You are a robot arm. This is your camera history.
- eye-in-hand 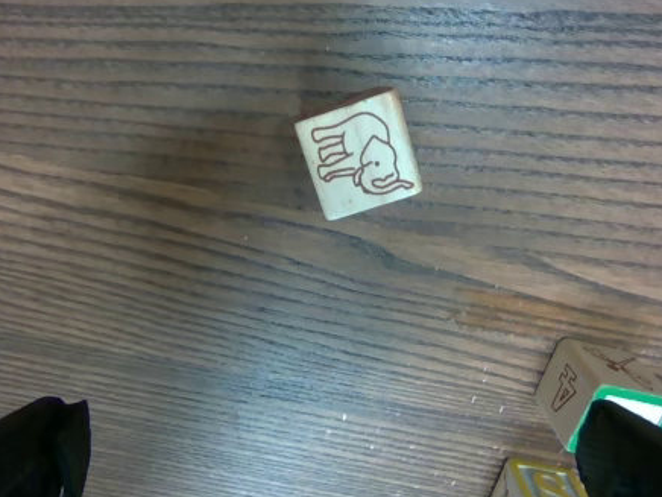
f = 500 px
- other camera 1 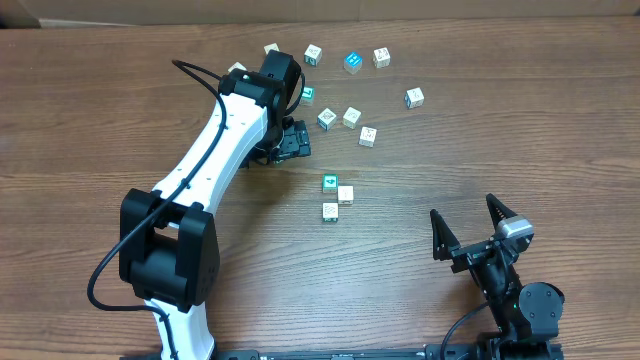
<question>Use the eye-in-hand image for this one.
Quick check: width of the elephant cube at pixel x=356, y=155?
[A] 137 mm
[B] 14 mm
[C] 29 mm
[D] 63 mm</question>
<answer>[C]</answer>
